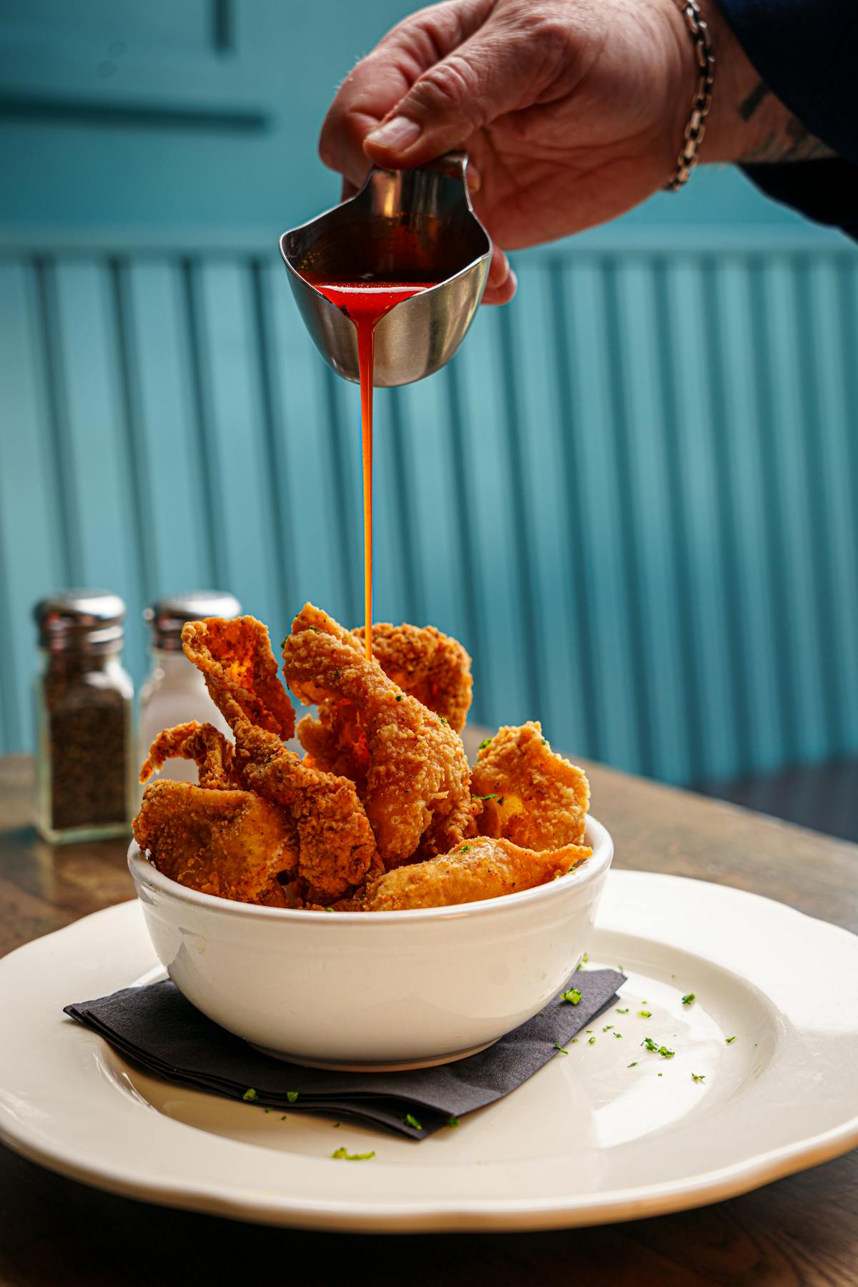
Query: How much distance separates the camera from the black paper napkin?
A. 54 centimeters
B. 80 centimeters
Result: A
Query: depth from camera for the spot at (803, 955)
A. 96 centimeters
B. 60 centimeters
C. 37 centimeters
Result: B
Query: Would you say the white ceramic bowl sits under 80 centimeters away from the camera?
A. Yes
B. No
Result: A
